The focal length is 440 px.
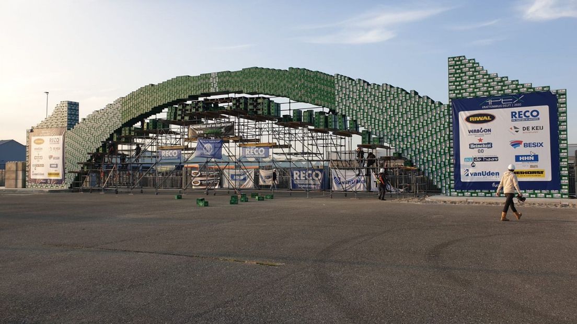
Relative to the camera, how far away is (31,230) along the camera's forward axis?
11086 mm

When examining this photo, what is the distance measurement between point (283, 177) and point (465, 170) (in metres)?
15.1

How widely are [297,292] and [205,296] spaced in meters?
1.08

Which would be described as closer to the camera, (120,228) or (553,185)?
(120,228)

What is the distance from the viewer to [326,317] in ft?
14.4

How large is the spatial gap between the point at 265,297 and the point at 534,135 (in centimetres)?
1909

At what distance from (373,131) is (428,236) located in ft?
53.5

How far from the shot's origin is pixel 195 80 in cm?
3180

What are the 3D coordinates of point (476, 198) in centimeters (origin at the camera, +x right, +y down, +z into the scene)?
(857, 168, 2014)

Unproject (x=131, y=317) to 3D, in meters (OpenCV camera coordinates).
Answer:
(-1.59, 1.58, 4.47)

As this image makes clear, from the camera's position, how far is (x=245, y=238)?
955 cm

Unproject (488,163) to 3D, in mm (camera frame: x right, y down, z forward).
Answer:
(9506, 87, 21000)

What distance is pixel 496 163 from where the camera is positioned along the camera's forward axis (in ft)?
68.3

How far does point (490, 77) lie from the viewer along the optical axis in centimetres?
2125

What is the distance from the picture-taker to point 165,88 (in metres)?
32.9

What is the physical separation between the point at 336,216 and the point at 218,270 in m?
8.05

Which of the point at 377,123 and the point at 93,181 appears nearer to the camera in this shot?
the point at 377,123

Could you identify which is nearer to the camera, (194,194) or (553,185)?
(553,185)

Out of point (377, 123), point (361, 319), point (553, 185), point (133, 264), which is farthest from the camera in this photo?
point (377, 123)

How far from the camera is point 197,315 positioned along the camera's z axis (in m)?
4.51

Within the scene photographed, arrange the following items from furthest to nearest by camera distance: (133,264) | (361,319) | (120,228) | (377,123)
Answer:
(377,123), (120,228), (133,264), (361,319)

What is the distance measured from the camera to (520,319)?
4.33 meters

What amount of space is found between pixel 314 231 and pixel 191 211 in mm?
7001
